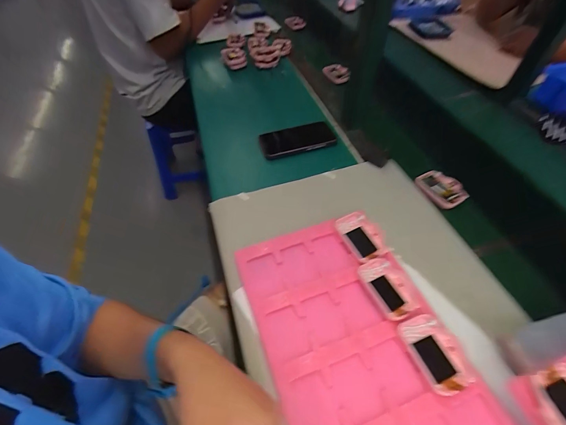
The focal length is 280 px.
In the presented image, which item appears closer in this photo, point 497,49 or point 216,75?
point 216,75

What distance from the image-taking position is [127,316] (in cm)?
38.4

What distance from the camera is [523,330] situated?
13.33 inches

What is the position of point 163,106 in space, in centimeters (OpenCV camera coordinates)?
(-42.6, -37.8, 100.8)

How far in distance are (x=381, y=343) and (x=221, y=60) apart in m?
0.826

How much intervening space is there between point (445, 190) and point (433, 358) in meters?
0.313

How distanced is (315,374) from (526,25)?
1.459 m

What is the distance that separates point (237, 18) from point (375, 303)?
3.519 feet

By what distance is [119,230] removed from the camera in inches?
60.28

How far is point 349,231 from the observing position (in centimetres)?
45.7

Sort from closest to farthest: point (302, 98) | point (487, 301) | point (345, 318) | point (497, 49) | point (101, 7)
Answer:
point (345, 318)
point (487, 301)
point (302, 98)
point (101, 7)
point (497, 49)

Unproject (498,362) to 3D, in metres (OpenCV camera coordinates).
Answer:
(0.274, 0.191, 0.359)

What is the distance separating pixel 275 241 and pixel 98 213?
1458mm

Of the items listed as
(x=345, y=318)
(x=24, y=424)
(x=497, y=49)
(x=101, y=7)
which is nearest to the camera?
(x=24, y=424)

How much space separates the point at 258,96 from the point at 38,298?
2.451 feet

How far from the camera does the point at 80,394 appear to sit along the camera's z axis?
0.919 ft

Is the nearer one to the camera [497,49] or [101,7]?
[101,7]

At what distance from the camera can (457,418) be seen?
305 millimetres

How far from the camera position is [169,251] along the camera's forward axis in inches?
57.63

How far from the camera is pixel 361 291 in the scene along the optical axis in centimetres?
40.2

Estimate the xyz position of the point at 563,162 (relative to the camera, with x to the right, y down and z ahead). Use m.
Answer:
(0.671, -0.119, 0.674)

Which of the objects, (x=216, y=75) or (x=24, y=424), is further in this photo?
(x=216, y=75)

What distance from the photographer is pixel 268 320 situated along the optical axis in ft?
1.247
